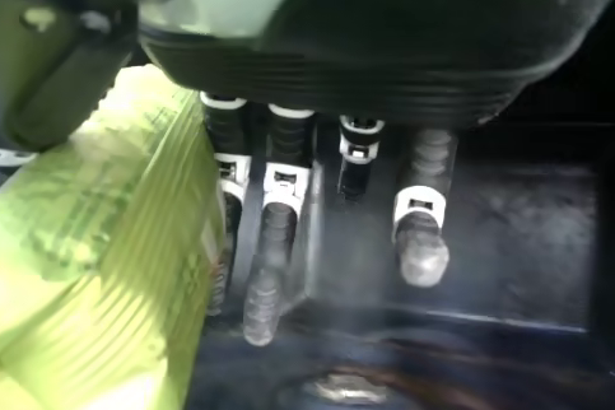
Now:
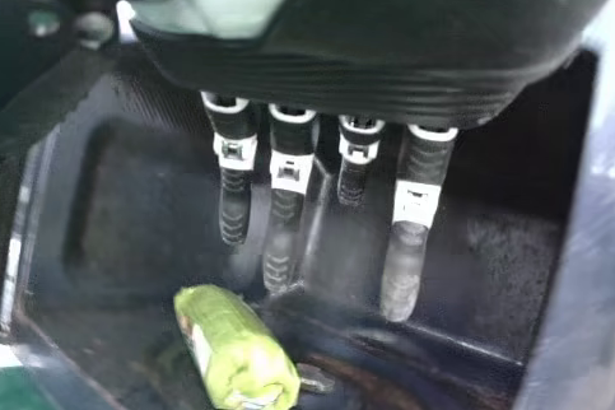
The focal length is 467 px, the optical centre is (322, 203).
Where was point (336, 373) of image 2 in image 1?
[379, 381]
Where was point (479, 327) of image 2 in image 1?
[523, 301]
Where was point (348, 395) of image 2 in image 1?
[403, 403]
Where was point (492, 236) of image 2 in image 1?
[517, 194]
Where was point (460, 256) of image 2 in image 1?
[486, 225]
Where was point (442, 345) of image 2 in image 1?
[484, 329]
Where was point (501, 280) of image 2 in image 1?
[537, 242]
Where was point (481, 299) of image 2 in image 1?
[520, 268]
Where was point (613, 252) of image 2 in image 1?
out of view
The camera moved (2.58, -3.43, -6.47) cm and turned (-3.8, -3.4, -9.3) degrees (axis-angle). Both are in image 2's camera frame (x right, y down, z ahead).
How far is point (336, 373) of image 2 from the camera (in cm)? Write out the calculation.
Same point in image 1: (379, 381)
Lens distortion: too large to triangulate
Estimated depth: about 36.6 cm
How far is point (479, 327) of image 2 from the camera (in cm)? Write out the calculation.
Same point in image 1: (523, 301)
Lens distortion: too large to triangulate
Estimated depth: about 42.8 cm
